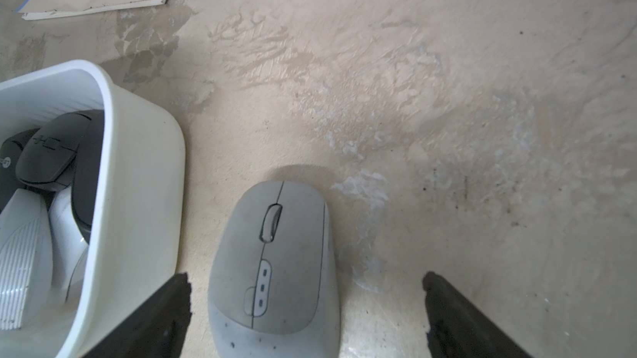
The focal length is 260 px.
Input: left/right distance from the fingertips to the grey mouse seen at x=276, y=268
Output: left: 1.5 cm
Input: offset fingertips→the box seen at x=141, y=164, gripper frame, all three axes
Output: left: 9.7 cm, up: 1.1 cm, forward: 6.6 cm
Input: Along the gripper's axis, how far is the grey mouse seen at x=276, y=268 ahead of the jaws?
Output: 2.4 cm
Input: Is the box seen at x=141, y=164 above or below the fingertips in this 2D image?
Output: above
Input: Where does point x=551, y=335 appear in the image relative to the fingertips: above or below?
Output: below
